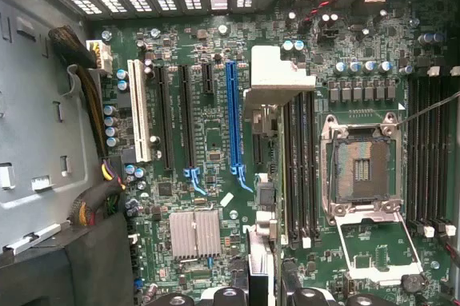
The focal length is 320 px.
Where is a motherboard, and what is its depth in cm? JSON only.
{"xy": [322, 173], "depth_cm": 29.3}
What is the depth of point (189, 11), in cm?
26.4
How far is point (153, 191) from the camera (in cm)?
29.0
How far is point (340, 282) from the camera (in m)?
0.309
